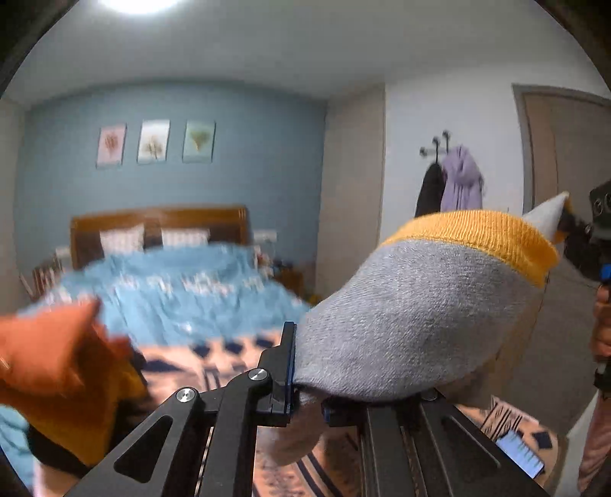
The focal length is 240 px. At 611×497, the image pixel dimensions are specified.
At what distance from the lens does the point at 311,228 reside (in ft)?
8.758

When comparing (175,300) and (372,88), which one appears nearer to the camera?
(175,300)

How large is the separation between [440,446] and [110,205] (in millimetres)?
2464

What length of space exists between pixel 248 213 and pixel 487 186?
6.838ft

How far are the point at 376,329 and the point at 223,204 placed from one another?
231.4 centimetres

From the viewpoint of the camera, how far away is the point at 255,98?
1946 millimetres

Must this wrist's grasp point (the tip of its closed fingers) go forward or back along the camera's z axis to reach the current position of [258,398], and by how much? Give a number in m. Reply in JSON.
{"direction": "back", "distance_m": 0.060}

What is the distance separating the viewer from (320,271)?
108.23 inches

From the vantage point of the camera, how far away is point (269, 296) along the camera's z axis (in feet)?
4.060

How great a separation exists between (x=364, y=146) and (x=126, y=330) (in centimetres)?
223.2

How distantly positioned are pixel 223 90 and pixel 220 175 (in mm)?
942

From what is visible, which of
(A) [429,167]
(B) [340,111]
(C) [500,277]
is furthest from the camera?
(B) [340,111]

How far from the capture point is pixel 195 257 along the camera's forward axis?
5.151 feet

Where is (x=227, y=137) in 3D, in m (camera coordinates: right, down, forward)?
(-0.779, -1.300, 1.949)

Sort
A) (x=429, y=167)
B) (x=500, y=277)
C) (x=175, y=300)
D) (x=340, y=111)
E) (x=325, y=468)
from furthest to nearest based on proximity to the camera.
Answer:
(x=340, y=111) → (x=429, y=167) → (x=175, y=300) → (x=325, y=468) → (x=500, y=277)

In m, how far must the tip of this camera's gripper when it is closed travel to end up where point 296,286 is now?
2.140

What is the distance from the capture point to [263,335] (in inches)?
25.22

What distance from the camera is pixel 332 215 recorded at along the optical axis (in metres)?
2.454

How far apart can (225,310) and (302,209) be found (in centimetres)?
176.7

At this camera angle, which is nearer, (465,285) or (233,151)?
(465,285)

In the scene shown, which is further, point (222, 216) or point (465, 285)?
point (222, 216)

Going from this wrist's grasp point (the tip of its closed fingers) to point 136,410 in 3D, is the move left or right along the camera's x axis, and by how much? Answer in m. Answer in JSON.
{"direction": "left", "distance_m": 0.326}

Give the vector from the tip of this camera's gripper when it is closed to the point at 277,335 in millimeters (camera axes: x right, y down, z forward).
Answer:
(-82, 151, 516)

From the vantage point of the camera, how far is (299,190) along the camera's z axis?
2478 millimetres

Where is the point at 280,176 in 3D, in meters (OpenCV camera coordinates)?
(-0.274, -0.986, 2.332)

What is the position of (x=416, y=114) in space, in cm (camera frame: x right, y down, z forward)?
(85.1, -120.2, 138.4)

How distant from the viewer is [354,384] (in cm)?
6.6
